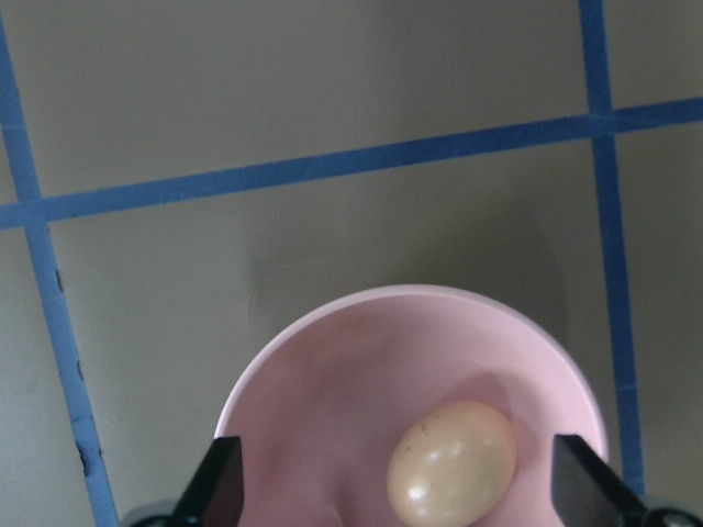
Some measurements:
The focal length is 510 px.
Input: From the wrist cam's point of view, where is the egg relative to the gripper's aim, horizontally and vertically? [mm] No need to be exact. Digits only. Positive means left and down.
Output: [-25, 20]
Input: What is the projected distance from the fingertips to the egg along the approach direction? [mm] No need to be exact. Digits only.
Output: 29
